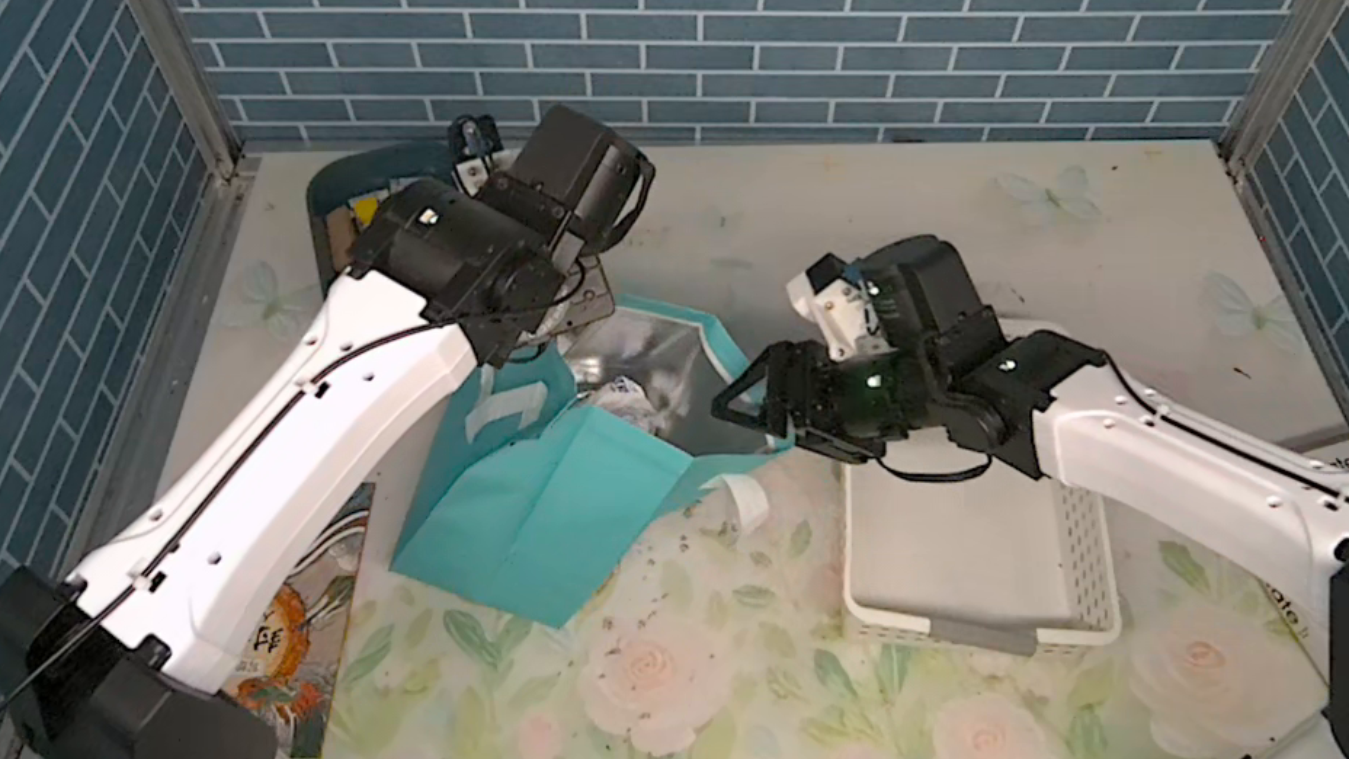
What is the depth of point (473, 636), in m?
0.879
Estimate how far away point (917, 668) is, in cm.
86.4
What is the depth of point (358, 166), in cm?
113.4
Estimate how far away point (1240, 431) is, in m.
0.551
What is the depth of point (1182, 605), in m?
0.899
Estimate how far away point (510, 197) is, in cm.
56.7
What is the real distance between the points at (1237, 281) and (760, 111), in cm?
54.2
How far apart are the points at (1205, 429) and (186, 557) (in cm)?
48.5
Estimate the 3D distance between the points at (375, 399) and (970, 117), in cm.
93.0
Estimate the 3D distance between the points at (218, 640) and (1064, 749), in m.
0.663
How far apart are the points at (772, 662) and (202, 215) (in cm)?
81.8
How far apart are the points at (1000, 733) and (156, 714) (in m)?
0.654
